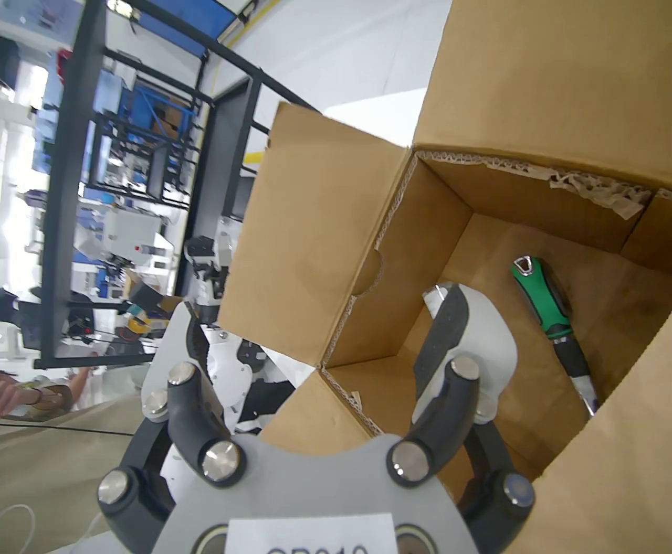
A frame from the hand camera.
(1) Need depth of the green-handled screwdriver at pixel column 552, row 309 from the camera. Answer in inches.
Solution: 9.4 in
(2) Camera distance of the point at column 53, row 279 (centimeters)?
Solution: 50.2 cm
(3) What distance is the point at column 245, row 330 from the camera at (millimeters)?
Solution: 285 mm
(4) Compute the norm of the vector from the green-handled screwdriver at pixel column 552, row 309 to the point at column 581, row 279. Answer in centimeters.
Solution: 4.5 cm
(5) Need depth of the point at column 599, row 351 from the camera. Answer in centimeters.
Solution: 22.5 cm
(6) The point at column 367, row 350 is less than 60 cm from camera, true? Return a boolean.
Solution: true
